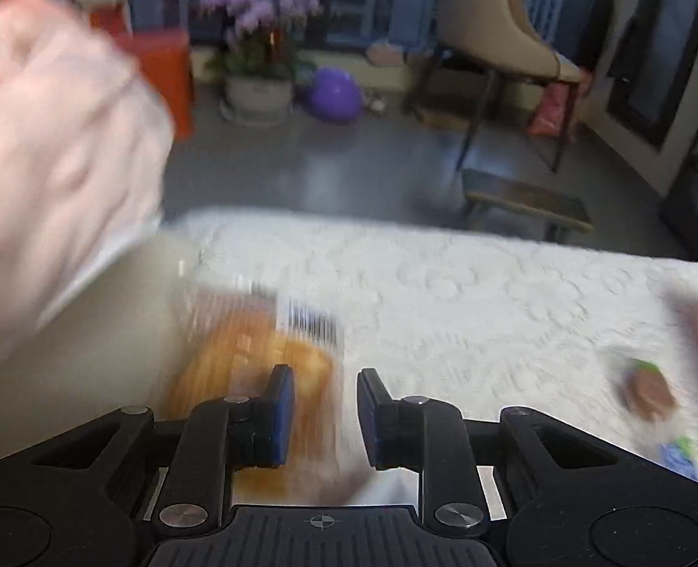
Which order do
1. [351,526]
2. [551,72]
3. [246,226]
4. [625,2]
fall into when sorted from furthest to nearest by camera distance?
[625,2] > [551,72] > [246,226] > [351,526]

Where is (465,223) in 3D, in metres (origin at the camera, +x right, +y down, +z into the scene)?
(0.286, -0.146, 1.122)

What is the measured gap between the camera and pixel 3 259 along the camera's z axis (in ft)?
0.223

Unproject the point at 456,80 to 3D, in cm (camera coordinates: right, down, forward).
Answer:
(45.5, -83.4, 178.7)

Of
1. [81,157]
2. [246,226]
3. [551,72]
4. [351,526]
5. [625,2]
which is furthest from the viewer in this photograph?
[625,2]

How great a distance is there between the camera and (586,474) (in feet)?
0.224

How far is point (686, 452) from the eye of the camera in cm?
19.2

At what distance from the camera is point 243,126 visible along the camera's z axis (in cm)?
155.8

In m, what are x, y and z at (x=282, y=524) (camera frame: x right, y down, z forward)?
(-0.009, 0.035, 0.061)

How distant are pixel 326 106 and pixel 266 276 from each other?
1481 mm

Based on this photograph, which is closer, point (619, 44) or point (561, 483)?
point (561, 483)

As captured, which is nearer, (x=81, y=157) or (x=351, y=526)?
(x=351, y=526)

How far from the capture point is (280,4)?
53.31 inches

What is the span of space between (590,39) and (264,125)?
64.01 inches

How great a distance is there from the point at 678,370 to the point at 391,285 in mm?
196

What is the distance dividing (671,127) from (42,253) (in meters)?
2.079

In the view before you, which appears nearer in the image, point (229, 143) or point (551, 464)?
point (551, 464)

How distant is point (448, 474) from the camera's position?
0.242ft

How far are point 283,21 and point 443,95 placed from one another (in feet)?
2.492

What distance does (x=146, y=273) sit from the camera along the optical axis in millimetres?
183

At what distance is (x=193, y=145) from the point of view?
4.648ft

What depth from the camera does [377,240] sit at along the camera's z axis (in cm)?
28.7

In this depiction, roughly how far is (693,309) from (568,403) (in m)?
0.176
